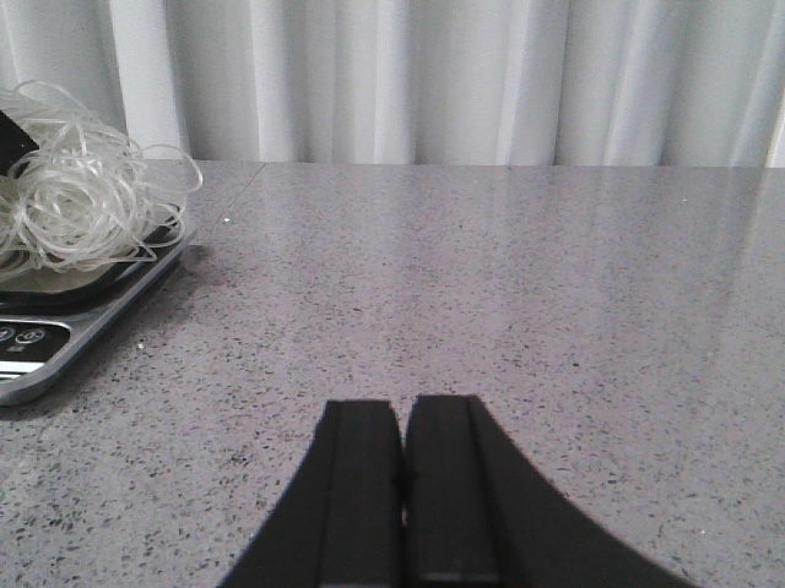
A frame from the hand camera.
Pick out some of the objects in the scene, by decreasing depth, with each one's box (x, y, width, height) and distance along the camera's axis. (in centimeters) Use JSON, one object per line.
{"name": "white curtain", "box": [0, 0, 785, 167], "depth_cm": 66.5}
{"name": "white string bundle", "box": [0, 81, 202, 201], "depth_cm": 33.8}

